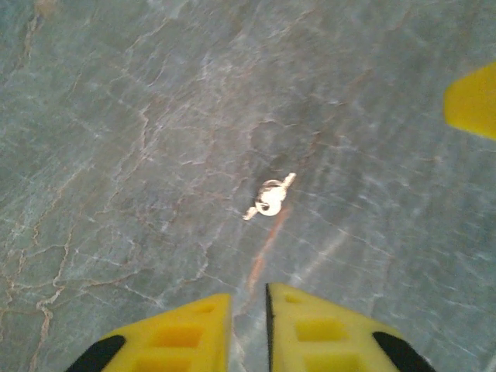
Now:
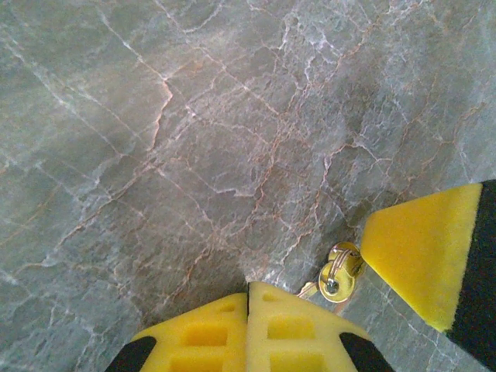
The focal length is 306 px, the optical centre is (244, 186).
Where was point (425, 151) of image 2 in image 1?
[324, 113]
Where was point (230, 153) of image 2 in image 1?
[186, 142]
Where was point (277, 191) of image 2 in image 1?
[219, 157]
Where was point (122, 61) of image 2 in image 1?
[120, 109]
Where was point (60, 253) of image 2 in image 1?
[110, 205]
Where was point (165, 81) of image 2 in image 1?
[143, 113]
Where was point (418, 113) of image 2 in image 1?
[312, 90]
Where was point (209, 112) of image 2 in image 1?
[169, 123]
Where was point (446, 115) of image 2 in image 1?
[337, 86]
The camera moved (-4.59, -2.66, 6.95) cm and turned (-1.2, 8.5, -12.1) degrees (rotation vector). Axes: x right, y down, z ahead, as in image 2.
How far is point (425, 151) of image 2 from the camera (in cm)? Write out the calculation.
Match in image 1: (324, 113)
Lens distortion: small
With the camera's turn undone = (324, 113) rotated by (1.2, -8.5, 12.1) degrees = (291, 122)
Parallax in x = 291 − 425 = -134 px
Pixels from centre = 291 − 244 = 47 px
Depth = (focal length × move right − pixels from centre × move ahead) ÷ parallax = (306 × (-4.59) − 47 × 6.95) ÷ (-134) = (-1404.54 − 326.65) ÷ (-134) = -1731.19 ÷ (-134) = 12.9 cm
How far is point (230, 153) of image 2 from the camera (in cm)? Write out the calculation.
Match in image 1: (186, 142)
Lens distortion: small
With the camera's turn undone = (186, 142) rotated by (1.2, -8.5, 12.1) degrees = (149, 117)
Parallax in x = 149 − 230 = -81 px
Pixels from centre = 149 − 244 = -95 px
Depth = (focal length × move right − pixels from centre × move ahead) ÷ parallax = (306 × (-4.59) − (-95) × 6.95) ÷ (-81) = (-1404.54 − (-660.25)) ÷ (-81) = -744.29 ÷ (-81) = 9.2 cm
